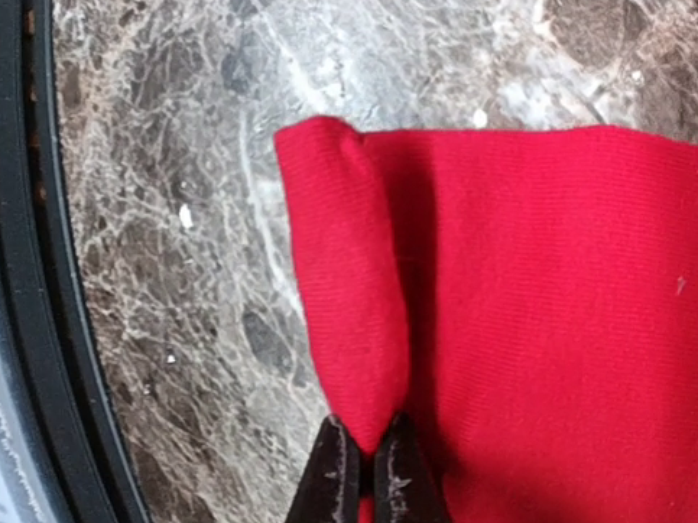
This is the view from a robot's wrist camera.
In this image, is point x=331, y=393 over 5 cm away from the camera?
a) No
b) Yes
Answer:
b)
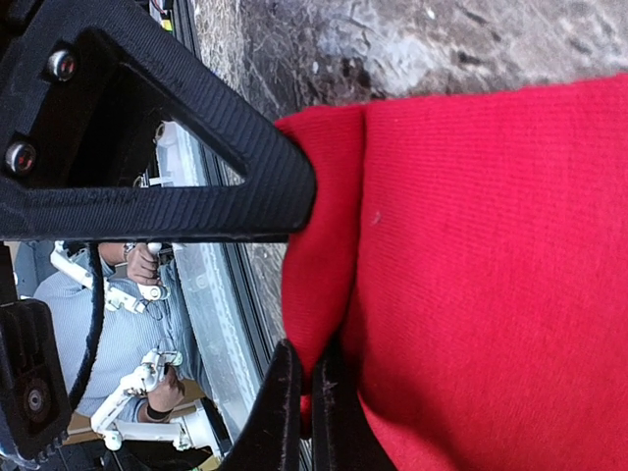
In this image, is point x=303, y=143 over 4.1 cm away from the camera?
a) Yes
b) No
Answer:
a)
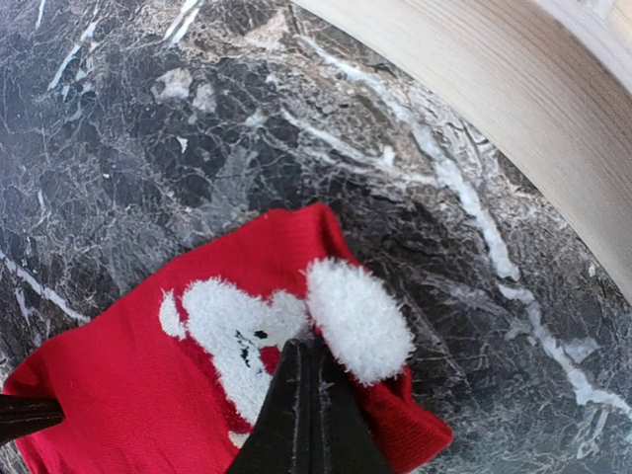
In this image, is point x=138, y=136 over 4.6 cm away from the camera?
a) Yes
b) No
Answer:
a)
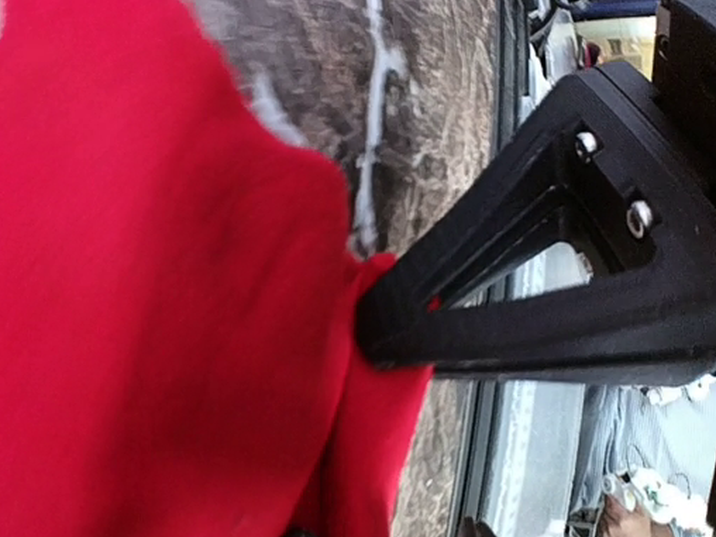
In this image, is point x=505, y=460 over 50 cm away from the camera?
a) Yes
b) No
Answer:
b)
